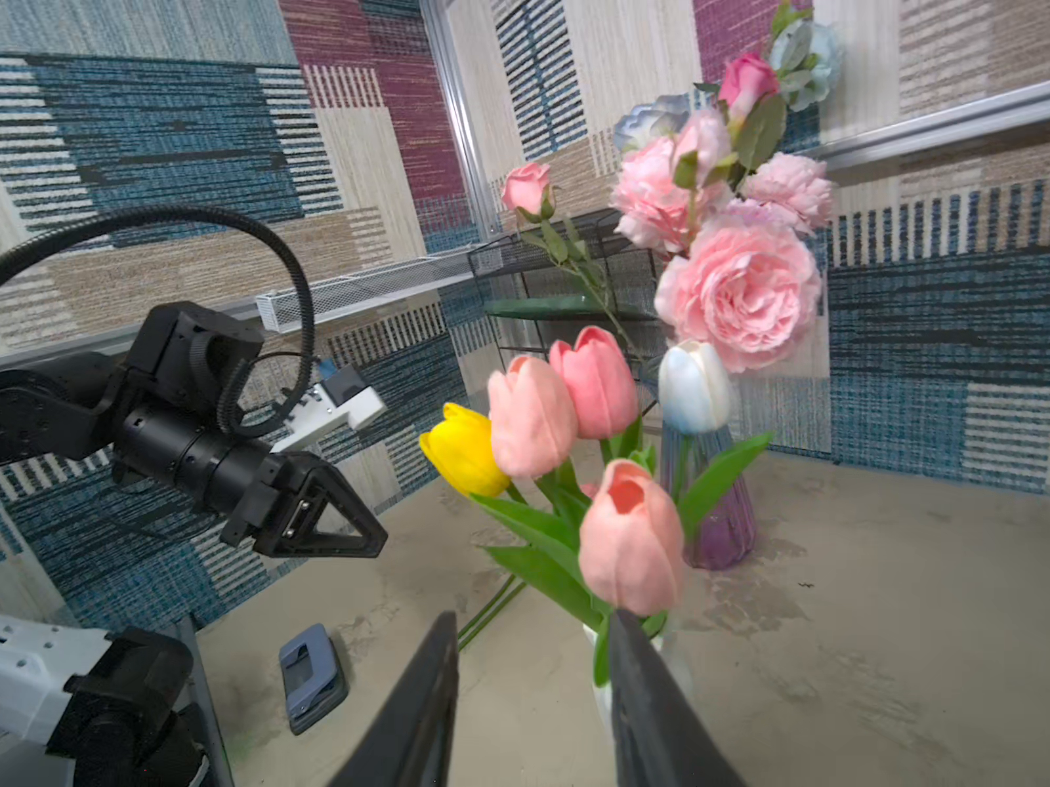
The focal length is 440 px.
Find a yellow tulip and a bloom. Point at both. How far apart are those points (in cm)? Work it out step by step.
Yellow tulip: pixel (457, 444), depth ≈ 19.3 cm
Bloom: pixel (631, 526), depth ≈ 12.3 cm
Difference in the image plane ≈ 6.2 cm
Depth difference = 19.3 − 12.3 = 7.0 cm
Straight-line distance = √(difference in the image plane² + depth difference²) = √(6.2² + 7.0²) = 9.4 cm
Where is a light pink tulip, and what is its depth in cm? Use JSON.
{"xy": [592, 367], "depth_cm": 18.2}
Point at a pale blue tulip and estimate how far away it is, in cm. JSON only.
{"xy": [697, 395], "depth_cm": 20.7}
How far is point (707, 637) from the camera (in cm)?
43.8
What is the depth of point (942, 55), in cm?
44.3
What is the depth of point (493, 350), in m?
1.042
